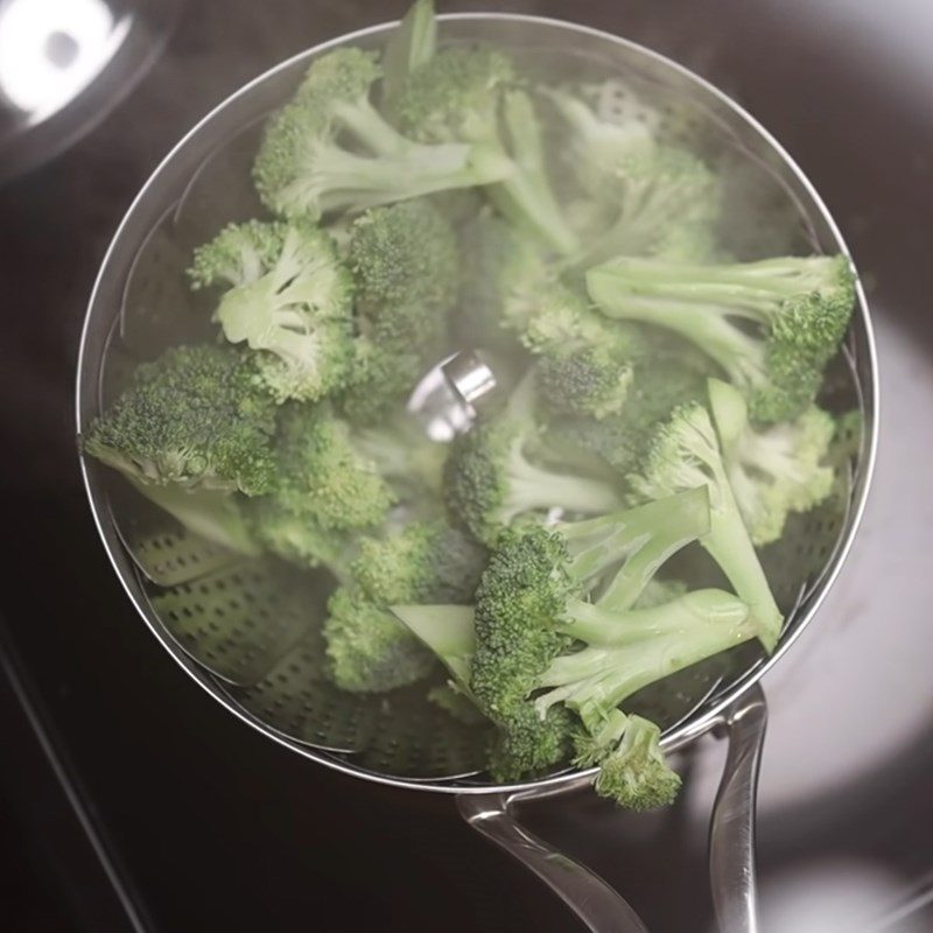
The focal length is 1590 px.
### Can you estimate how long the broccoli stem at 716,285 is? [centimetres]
Around 6.6 cm long.

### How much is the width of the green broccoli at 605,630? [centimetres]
Around 7.3 cm across.

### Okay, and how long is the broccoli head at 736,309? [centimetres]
Estimated 7.1 cm.

